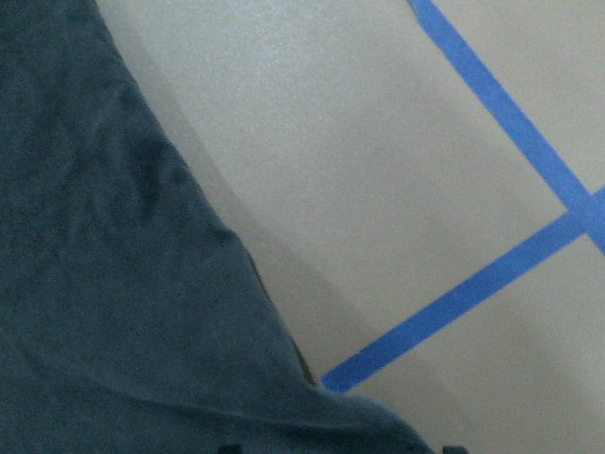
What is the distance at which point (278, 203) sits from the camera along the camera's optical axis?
0.183 m

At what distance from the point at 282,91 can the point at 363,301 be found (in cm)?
9.5

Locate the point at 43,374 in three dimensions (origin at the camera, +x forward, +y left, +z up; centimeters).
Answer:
(17.9, 10.7, -6.1)

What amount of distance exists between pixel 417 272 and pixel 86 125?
0.514ft

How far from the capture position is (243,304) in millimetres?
171

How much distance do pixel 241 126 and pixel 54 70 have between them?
94 millimetres

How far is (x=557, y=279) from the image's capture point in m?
0.163

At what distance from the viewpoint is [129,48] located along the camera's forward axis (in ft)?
0.663

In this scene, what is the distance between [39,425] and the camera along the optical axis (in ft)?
0.586

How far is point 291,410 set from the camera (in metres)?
0.163

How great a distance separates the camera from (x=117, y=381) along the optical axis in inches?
6.83

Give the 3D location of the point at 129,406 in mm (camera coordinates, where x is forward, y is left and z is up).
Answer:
(173, 69, -72)

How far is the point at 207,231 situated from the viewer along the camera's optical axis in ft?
0.594

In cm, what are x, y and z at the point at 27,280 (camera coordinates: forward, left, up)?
(18.9, 12.0, -2.4)

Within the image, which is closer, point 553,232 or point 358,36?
point 553,232

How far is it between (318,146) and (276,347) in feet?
0.273

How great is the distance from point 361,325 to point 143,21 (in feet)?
0.553

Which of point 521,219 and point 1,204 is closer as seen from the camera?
point 521,219

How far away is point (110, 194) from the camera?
190 mm

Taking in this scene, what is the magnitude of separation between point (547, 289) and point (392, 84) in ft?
0.330
